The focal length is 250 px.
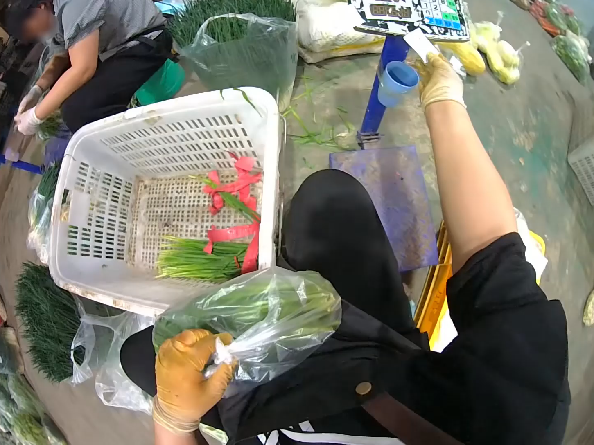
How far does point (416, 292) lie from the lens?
0.707 metres

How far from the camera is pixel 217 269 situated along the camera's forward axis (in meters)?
0.734

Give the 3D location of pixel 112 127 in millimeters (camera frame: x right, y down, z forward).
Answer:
(-515, -259, 525)

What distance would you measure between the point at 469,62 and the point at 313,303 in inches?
43.91

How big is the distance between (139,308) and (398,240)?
0.672m

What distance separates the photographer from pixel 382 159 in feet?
2.351

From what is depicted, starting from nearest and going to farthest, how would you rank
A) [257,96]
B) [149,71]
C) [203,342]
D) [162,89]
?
[203,342] < [257,96] < [149,71] < [162,89]

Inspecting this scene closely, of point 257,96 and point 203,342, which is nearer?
point 203,342

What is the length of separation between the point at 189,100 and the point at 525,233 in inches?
36.68

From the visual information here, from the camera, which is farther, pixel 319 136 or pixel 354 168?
pixel 319 136

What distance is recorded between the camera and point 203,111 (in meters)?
0.526

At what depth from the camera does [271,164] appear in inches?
17.75

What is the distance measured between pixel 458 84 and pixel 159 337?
1.895ft

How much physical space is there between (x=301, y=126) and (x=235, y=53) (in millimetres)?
351

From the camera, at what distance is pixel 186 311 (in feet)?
1.020

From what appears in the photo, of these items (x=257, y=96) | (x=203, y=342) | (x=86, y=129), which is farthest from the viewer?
(x=86, y=129)

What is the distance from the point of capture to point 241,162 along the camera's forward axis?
2.676 feet

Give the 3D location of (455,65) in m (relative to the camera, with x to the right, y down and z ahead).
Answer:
(0.638, -0.630, 0.717)

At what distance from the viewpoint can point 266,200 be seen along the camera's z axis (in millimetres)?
438

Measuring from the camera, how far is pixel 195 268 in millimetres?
734

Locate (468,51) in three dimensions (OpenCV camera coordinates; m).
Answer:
(0.716, -0.711, 0.682)

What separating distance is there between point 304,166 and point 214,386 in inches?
27.46
